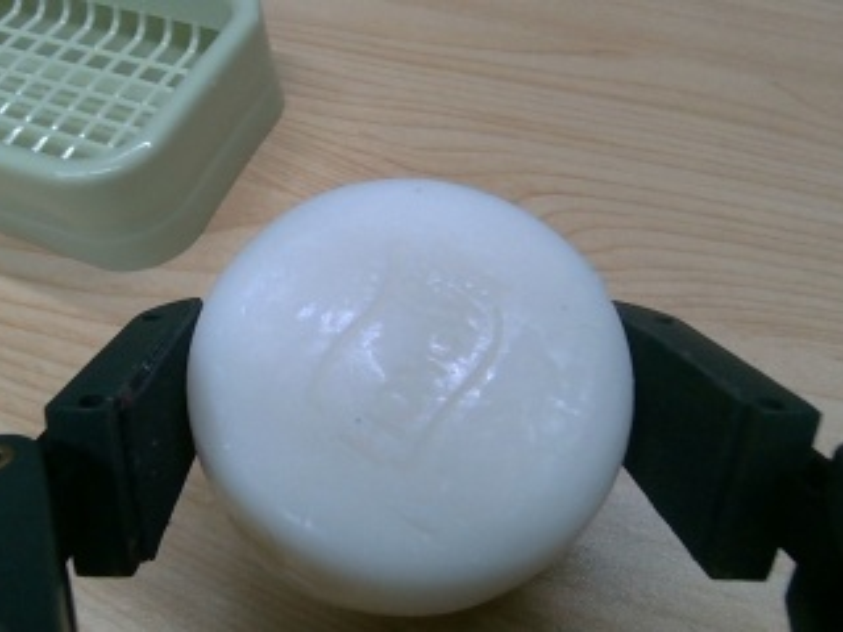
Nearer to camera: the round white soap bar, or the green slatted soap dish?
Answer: The round white soap bar
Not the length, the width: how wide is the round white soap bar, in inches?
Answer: 2.3 inches
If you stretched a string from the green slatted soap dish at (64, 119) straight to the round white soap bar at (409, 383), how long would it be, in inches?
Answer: 5.6 inches
